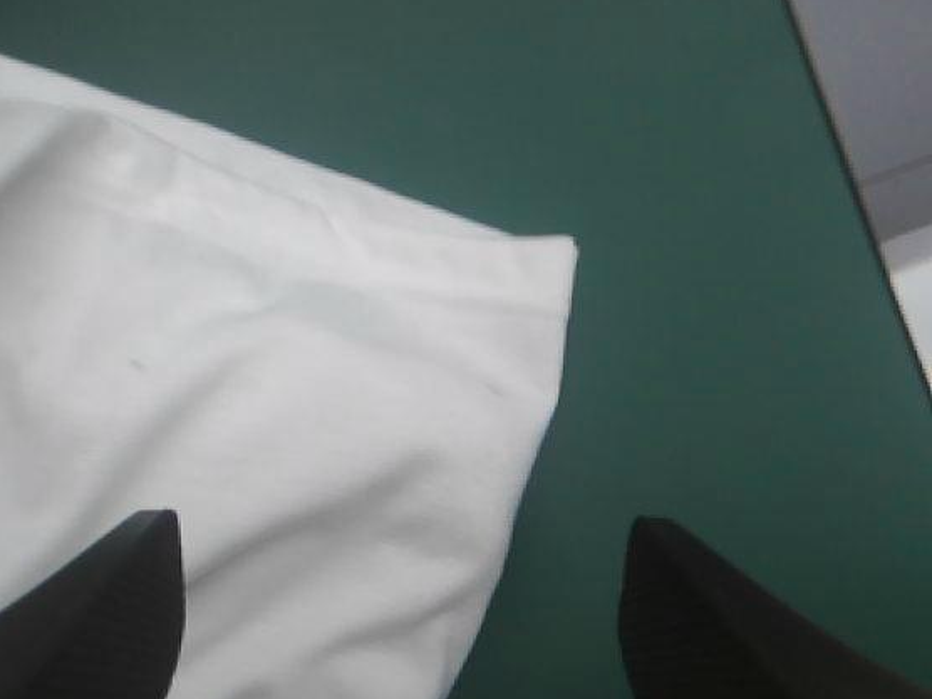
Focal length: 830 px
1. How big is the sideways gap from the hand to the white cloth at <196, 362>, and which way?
5.9 cm to the left
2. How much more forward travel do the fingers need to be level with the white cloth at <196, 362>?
12.2 cm
